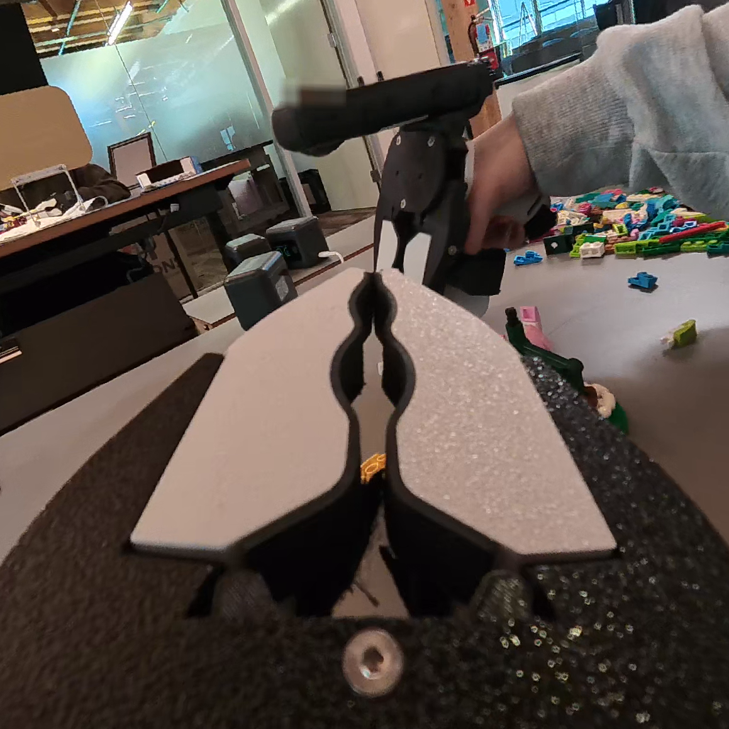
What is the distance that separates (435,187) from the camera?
0.892ft

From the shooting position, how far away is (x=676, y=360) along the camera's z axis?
25.9cm

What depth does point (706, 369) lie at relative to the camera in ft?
0.802

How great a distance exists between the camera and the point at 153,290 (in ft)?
2.101

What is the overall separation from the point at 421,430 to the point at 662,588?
1.41 inches

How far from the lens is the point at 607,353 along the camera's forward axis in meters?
0.284

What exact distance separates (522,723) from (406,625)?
0.013m

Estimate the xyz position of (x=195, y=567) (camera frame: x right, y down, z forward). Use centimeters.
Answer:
(-2.1, 2.4, 6.5)

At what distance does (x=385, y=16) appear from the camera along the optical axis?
4449 millimetres

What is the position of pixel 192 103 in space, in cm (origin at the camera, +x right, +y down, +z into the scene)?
(-133.8, -204.3, 374.1)

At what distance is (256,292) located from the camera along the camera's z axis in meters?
0.484

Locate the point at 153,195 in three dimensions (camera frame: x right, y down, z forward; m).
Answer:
(-0.700, -0.569, 1.631)

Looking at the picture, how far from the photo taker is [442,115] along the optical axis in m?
0.272

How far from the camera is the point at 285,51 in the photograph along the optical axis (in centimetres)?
443.4
